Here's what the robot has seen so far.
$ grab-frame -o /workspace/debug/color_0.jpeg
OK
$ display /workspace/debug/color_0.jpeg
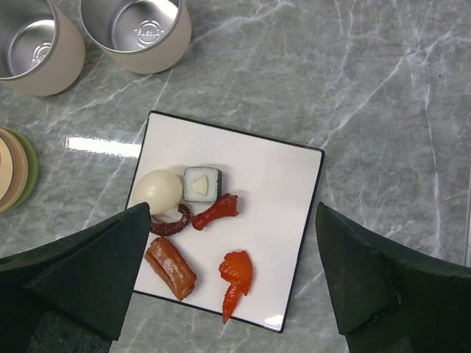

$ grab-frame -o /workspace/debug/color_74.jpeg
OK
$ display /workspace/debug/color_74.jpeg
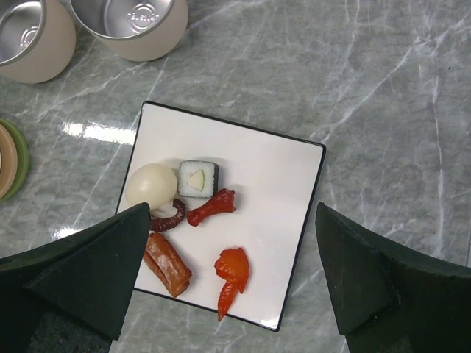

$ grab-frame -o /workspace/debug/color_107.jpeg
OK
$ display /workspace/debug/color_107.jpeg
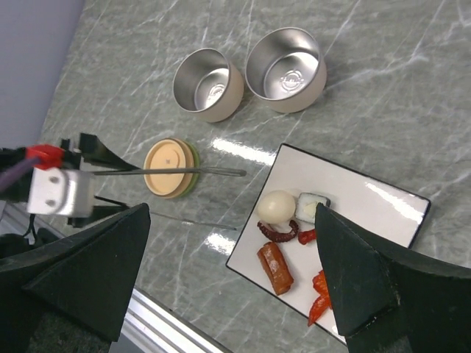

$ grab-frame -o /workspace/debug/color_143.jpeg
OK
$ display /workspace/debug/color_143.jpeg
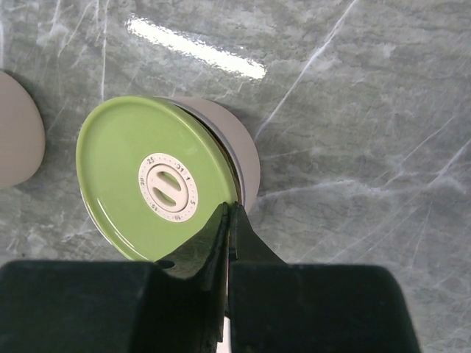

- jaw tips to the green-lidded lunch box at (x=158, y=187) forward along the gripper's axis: 2.0 cm
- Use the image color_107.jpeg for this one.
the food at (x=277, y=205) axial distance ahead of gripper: 14.9 cm
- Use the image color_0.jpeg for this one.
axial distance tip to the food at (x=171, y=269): 4.7 cm
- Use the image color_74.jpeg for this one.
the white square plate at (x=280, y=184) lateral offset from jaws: right: 4.9 cm
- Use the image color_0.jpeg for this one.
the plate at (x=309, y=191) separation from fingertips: 20.7 cm
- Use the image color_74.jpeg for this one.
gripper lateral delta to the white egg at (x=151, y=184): left: 9.0 cm
